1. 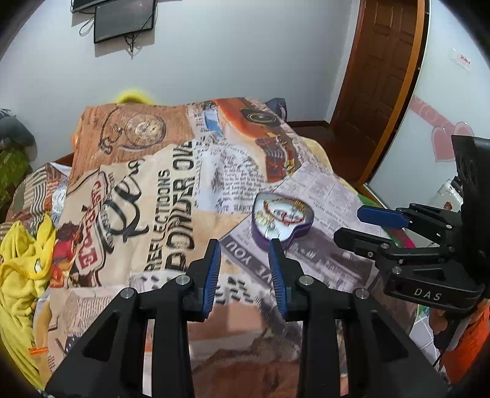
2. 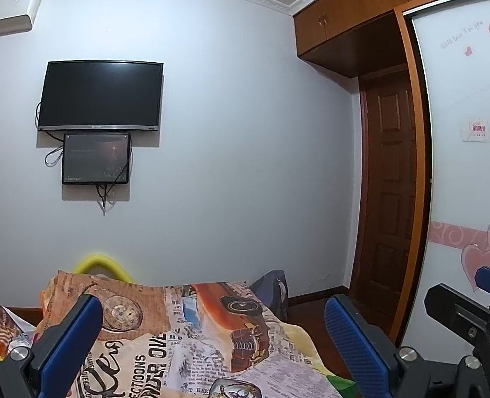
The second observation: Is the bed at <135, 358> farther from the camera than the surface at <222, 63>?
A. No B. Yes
A. No

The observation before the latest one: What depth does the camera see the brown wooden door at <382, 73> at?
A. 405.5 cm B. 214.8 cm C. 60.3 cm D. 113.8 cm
D. 113.8 cm

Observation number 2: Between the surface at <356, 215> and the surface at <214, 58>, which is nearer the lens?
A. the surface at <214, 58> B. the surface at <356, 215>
A. the surface at <214, 58>

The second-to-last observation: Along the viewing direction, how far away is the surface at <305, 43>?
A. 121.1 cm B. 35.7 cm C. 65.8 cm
A. 121.1 cm

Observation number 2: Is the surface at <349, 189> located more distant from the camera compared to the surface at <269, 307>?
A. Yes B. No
A. Yes

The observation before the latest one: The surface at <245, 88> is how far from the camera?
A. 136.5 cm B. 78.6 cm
A. 136.5 cm

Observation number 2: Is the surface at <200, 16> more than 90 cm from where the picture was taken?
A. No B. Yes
B. Yes

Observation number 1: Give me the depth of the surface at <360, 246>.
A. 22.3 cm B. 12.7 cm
B. 12.7 cm

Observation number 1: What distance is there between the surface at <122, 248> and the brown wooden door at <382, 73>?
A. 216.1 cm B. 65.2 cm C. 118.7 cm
A. 216.1 cm

